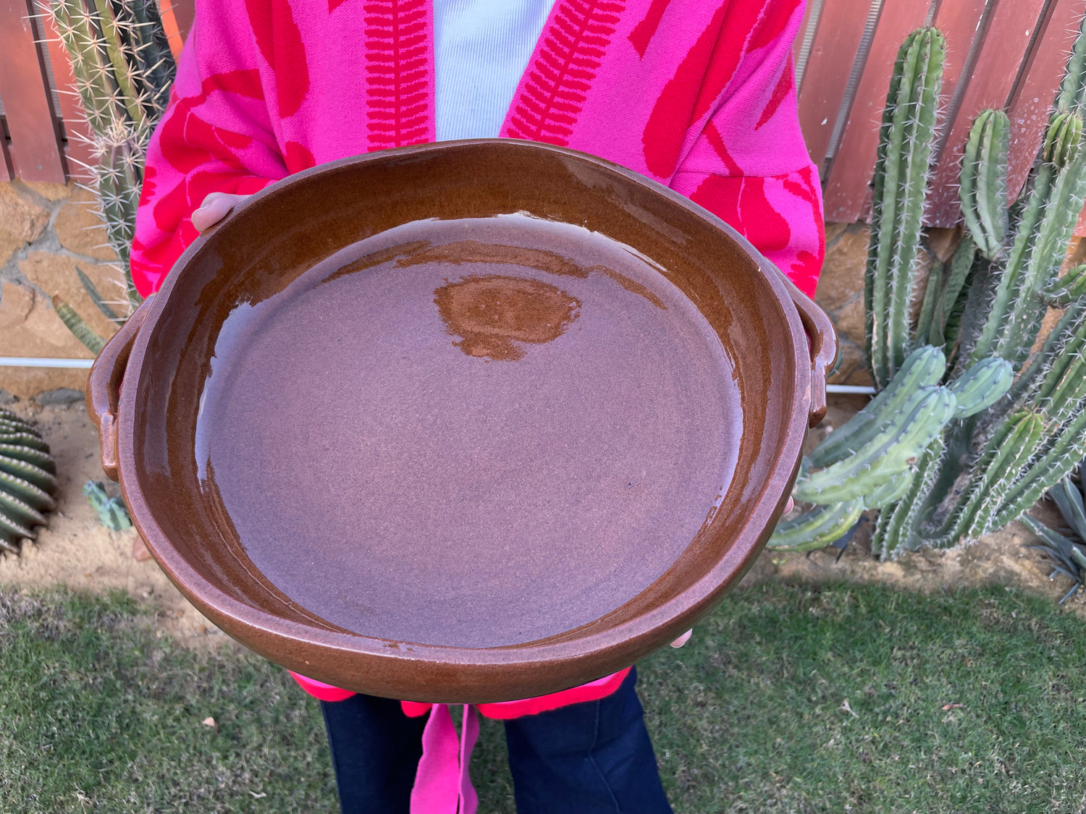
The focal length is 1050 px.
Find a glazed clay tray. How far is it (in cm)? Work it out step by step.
Position in the image: (460, 418)
Edge pixels: (106, 445), (823, 391)
Apparent size = √((823 − 106)² + (445 − 391)²) = 719 px
True size ≈ 41.1 cm
Distance from the camera = focal length × true size ÷ apparent size = 1050 × 41.1 ÷ 719 = 60.0 cm
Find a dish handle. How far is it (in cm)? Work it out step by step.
Position in the image: (111, 386)
Edge pixels: (106, 475), (148, 297)
Apparent size = √((148 − 106)² + (475 − 297)²) = 183 px
True size ≈ 9.7 cm
Distance from the camera = focal length × true size ÷ apparent size = 1050 × 9.7 ÷ 183 = 55.7 cm
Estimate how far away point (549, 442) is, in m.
0.610
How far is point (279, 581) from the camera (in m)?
0.555
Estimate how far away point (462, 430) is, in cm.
61.5
